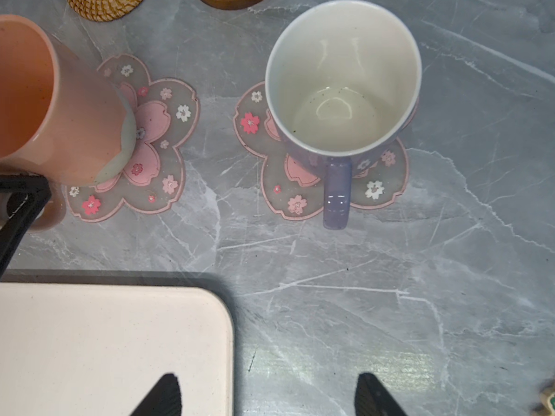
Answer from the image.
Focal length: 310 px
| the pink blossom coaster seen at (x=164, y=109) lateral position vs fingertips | left: 9.2 centimetres |
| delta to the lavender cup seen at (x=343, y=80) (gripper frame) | right: 6.3 centimetres / up: 6.2 centimetres / forward: 20.0 centimetres |
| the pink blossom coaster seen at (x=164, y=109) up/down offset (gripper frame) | up: 3.5 centimetres |
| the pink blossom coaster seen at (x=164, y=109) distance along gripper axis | 24.0 centimetres |
